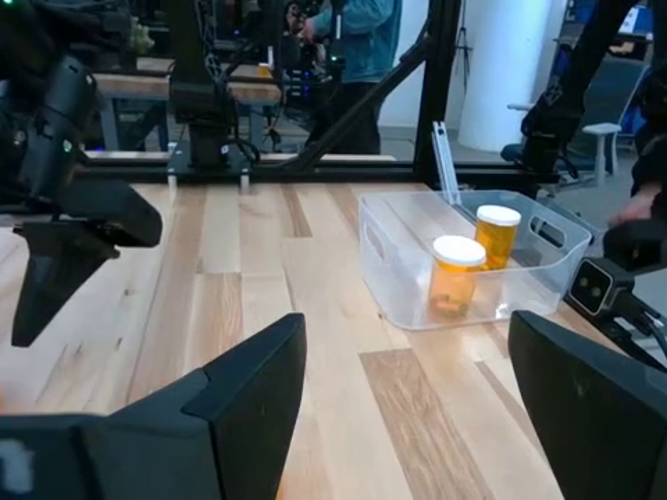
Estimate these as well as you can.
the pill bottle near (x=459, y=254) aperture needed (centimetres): 3.7
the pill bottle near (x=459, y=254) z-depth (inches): 15.2
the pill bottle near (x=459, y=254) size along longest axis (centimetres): 7.5
